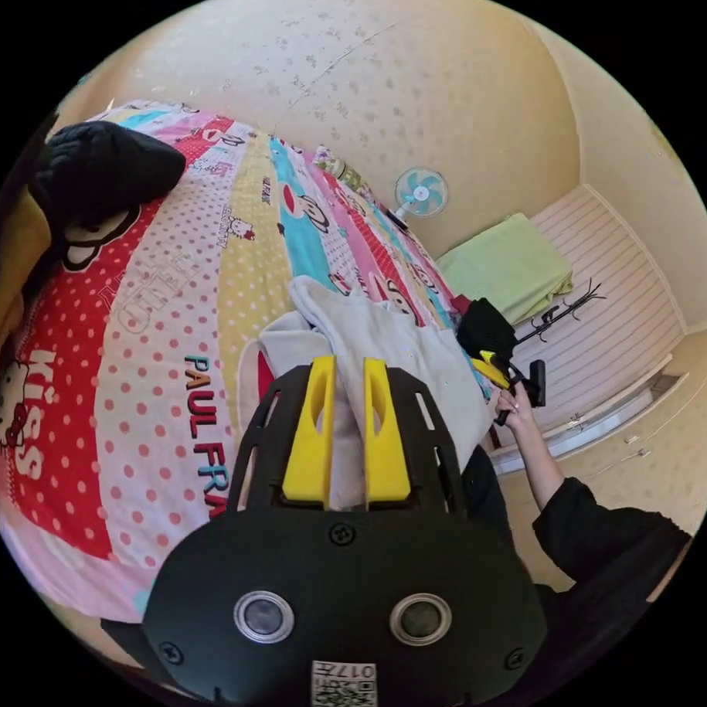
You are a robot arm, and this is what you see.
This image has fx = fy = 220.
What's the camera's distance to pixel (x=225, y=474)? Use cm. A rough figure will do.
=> Roughly 14 centimetres.
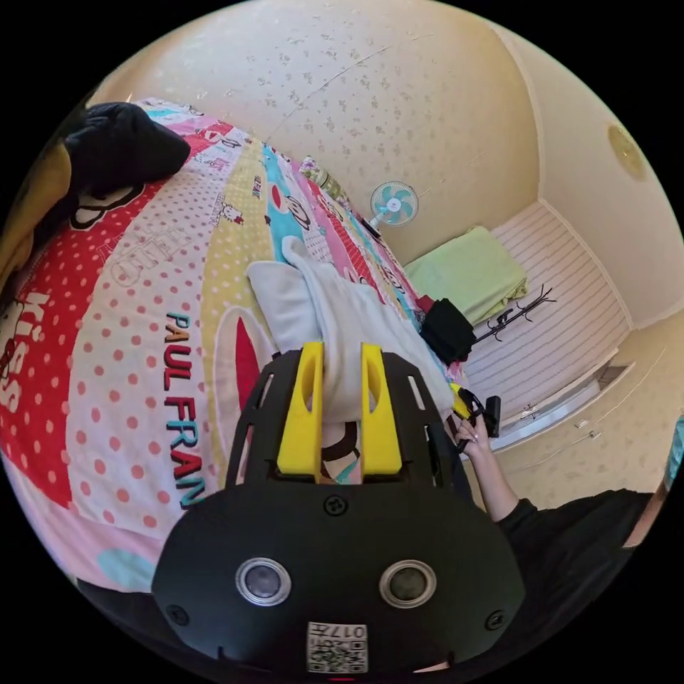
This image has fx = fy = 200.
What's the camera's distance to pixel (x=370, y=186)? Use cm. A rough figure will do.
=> Roughly 139 centimetres.
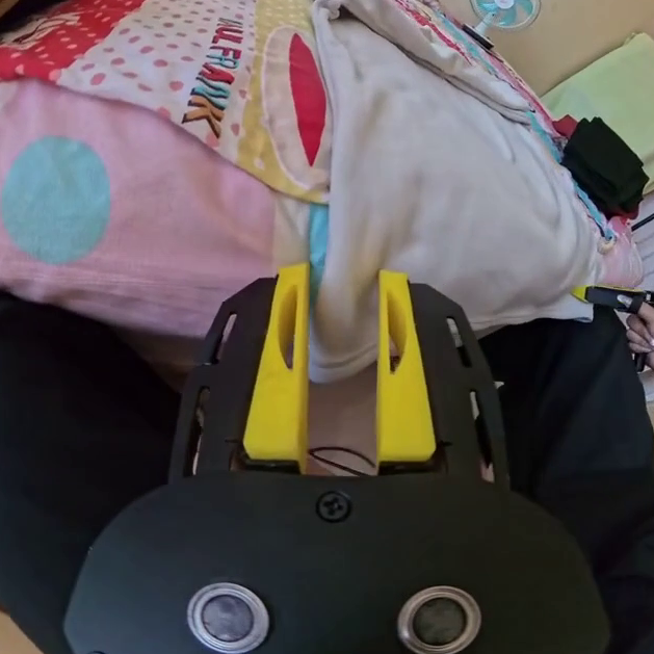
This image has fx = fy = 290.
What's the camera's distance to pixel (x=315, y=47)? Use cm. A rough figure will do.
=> Roughly 20 centimetres.
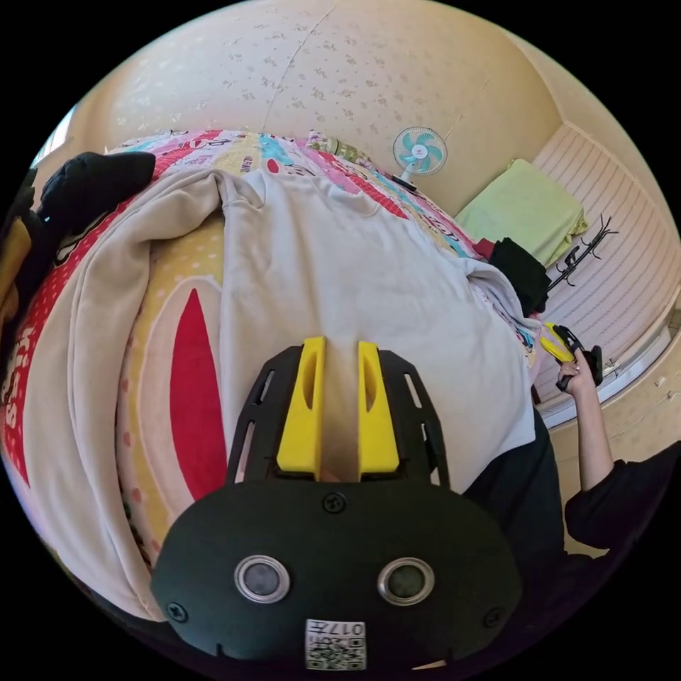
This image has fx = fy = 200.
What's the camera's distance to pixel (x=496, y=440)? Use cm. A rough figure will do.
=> Roughly 20 centimetres.
